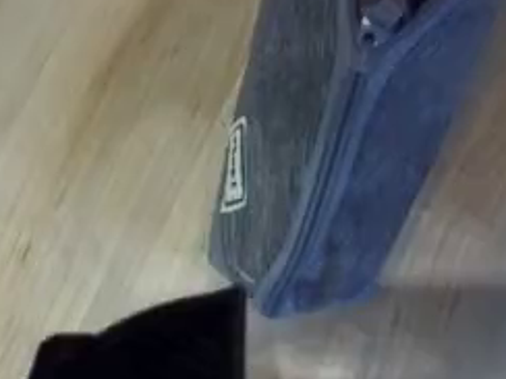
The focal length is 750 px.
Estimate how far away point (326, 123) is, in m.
0.265
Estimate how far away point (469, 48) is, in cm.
29.5
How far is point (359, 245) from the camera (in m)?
0.298
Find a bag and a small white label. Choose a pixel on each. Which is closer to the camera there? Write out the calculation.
Bag: at (361, 54), depth: about 25.8 cm
Small white label: at (233, 187), depth: about 32.3 cm
Depths: 25.8 < 32.3
Answer: bag
